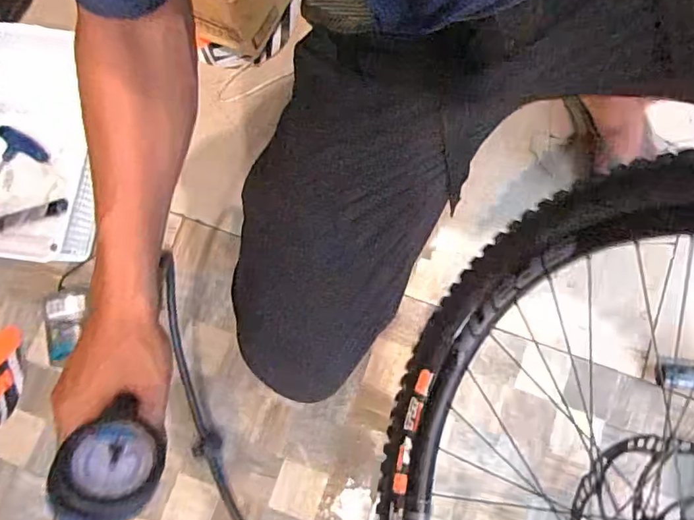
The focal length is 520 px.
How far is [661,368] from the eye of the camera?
2.306 ft

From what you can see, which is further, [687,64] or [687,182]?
[687,182]

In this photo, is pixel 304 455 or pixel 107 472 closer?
pixel 107 472

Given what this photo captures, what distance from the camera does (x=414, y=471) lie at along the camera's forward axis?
658mm

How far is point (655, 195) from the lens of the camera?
17.91 inches

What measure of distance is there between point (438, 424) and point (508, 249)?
0.787ft

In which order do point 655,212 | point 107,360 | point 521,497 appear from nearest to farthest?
1. point 107,360
2. point 655,212
3. point 521,497

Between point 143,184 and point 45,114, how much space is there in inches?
22.18

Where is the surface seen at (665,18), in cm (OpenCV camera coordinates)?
(24.9, -18.9, 36.9)

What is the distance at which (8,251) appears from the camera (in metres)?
0.774

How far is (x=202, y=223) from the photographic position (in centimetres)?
78.7

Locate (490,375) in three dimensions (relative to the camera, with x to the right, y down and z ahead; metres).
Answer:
(0.206, 0.160, 0.726)

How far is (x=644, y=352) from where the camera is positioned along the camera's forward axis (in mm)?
714

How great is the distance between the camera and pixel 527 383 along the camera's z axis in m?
0.713

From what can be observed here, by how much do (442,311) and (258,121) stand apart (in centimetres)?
41.0

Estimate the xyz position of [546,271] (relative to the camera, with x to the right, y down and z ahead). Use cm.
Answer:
(22.6, 1.2, 56.5)

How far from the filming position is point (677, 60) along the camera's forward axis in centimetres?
37.5

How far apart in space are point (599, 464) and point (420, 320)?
0.299 metres

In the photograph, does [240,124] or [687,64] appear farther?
[240,124]

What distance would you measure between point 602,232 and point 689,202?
3.50 inches

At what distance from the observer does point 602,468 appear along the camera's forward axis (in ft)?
1.641

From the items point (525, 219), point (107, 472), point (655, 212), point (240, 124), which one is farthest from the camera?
point (240, 124)

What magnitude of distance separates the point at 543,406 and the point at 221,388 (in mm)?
455
